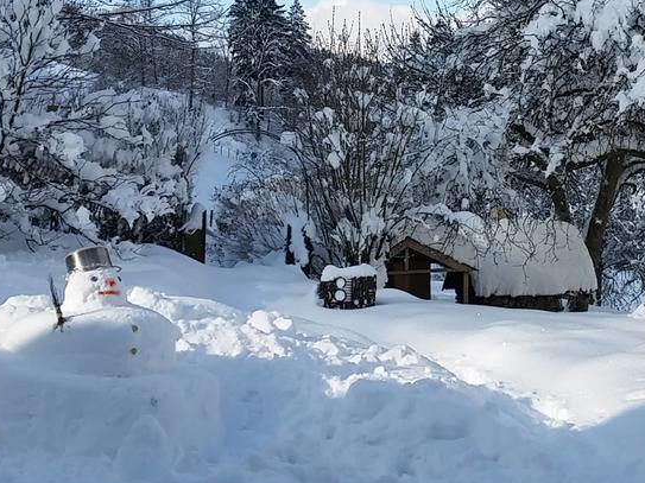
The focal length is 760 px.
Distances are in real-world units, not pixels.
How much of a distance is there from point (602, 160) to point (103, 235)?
9.43m

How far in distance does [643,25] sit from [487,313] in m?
4.61

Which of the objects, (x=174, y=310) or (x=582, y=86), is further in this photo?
(x=582, y=86)

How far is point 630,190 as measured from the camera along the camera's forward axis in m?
18.5

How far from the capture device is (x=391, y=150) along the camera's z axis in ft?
40.9

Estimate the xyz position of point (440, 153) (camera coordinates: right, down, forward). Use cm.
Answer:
(194, -145, 1240)

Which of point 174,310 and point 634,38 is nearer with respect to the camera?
point 174,310

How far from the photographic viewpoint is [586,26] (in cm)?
1047

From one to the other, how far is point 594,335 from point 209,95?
52885mm

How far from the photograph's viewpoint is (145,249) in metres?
14.2

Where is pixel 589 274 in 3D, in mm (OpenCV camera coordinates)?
(5039, 614, 14335)

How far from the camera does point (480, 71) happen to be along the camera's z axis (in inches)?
513

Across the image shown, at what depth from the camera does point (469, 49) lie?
13.4 metres

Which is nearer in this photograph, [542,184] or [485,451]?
[485,451]

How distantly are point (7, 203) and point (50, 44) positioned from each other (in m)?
2.42

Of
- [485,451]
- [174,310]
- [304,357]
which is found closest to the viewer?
[485,451]

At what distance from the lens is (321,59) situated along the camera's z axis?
13.8m

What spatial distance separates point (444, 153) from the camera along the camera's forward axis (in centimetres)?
1238

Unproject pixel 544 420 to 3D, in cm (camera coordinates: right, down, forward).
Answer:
(159, 127, 550)

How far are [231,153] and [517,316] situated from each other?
1497 inches

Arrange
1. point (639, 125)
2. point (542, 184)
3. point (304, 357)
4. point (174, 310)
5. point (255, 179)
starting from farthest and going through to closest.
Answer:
point (255, 179) > point (542, 184) > point (639, 125) > point (174, 310) > point (304, 357)

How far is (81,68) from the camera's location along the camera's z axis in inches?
497

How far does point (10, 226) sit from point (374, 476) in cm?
942
